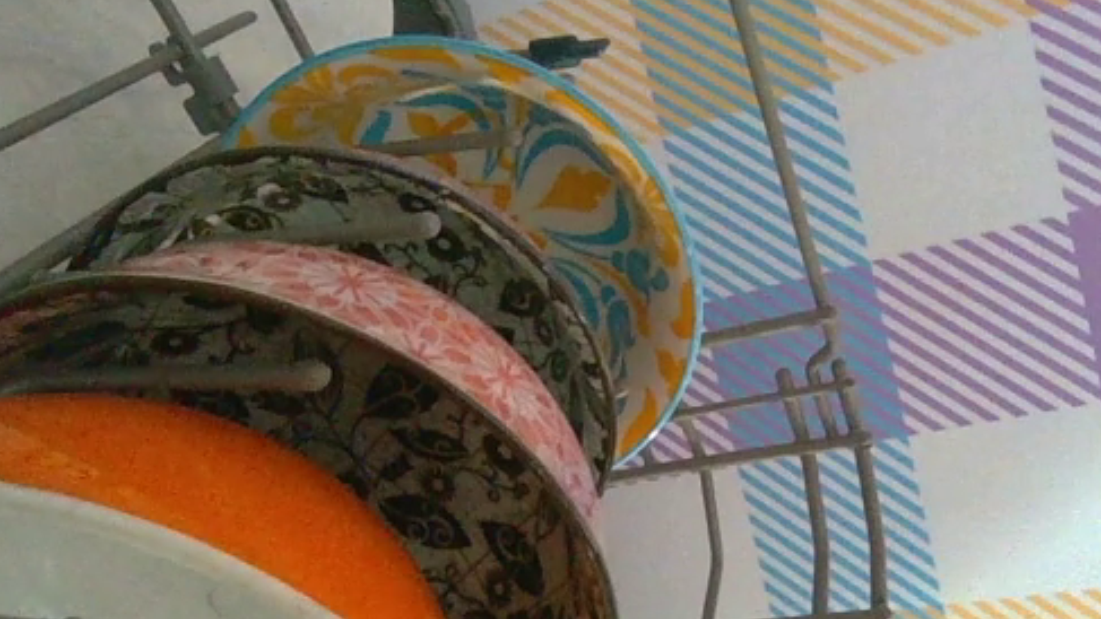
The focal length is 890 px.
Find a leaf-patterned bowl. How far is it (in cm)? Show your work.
Position in the image: (582, 186)
Endpoints: (326, 55), (698, 353)
Size in pixels = sqrt((698 - 326)^2 + (353 - 55)^2) = 477 px
Actual size: about 10.3 cm
Distance = focal length * actual size / size in pixels = 890 * 10.3 / 477 = 19.2 cm
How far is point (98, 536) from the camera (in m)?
0.093
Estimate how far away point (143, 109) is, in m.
0.249
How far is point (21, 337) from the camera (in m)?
0.125
